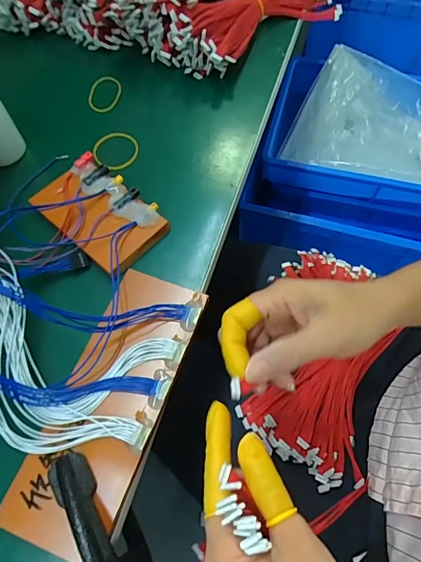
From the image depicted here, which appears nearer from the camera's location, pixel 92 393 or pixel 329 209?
pixel 92 393

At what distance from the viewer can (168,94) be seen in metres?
0.460

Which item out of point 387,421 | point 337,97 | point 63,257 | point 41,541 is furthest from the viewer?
point 337,97

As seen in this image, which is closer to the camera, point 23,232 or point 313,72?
point 23,232

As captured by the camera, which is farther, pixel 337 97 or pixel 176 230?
pixel 337 97

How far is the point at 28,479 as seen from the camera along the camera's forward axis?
26.2 cm

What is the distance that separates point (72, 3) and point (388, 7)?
88.3 cm

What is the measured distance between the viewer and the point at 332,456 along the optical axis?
14.54 inches

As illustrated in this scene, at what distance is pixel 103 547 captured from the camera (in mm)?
235

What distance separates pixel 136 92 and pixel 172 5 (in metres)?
0.096

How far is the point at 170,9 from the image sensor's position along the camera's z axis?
42.7cm

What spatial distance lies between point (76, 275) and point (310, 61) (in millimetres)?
701

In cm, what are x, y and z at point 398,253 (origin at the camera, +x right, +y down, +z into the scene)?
(34.1, -4.9, 70.8)

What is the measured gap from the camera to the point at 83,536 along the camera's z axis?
0.220 m

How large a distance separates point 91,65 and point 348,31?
0.851 m

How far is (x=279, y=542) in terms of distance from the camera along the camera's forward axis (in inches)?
8.48

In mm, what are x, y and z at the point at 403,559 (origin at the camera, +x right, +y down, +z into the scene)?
(135, 195, 273)

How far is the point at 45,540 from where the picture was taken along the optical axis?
244mm

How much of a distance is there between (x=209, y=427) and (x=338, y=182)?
56.6cm

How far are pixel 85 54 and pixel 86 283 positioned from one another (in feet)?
1.048

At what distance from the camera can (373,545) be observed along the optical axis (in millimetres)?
324

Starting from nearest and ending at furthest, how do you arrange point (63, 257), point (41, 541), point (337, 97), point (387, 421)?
point (41, 541) → point (63, 257) → point (387, 421) → point (337, 97)

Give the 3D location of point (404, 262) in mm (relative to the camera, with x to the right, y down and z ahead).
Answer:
(359, -34, 722)
